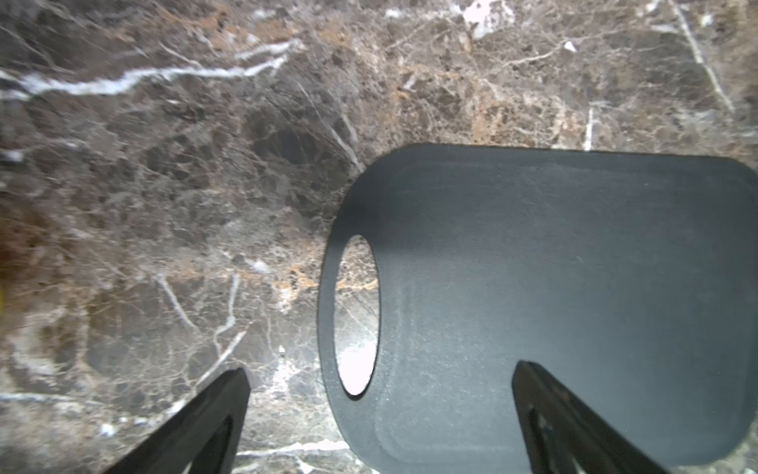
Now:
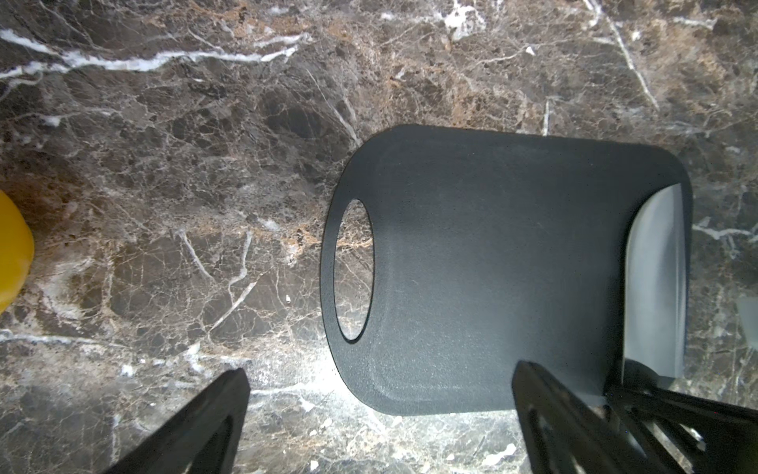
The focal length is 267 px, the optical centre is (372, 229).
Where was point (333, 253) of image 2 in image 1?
[332, 297]
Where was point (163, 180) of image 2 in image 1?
[137, 219]
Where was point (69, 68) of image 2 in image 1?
[29, 94]
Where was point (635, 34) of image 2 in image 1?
[705, 19]
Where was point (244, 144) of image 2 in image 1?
[228, 174]
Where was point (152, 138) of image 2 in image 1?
[123, 171]
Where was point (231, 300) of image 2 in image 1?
[218, 352]
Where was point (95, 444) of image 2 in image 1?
out of view
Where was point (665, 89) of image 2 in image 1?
[743, 86]
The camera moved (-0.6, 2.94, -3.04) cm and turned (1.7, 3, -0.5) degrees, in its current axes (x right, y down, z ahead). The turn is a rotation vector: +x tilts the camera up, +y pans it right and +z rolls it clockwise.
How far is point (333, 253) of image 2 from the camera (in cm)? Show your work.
Match in image 1: (332, 297)
Lens distortion: small
With the camera's turn undone = (332, 297) rotated by (-1.7, -3, 0.5) degrees = (317, 306)
Disparity in y = 306 - 253 = 53 px
Pixels from centre = 306 - 229 = 77 px
Depth = (focal length × move down - pixels from centre × move ahead) / disparity = (267 × 2.94 - 77 × (-3.04)) / 53 = (784.98 - (-234.08)) / 53 = 1019.06 / 53 = 19.2 cm
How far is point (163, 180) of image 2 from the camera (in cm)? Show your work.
Match in image 1: (137, 219)
Lens distortion: small
With the camera's turn undone = (137, 219) rotated by (-1.7, -3, 0.5) degrees = (111, 224)
Disparity in x = 111 - 163 = -52 px
Pixels from centre = 111 - 372 = -261 px
Depth = (focal length × move right - pixels from centre × move ahead) / disparity = (267 × (-0.6) - (-261) × (-3.04)) / (-52) = (-160.2 - 793.44) / (-52) = -953.64 / (-52) = 18.3 cm
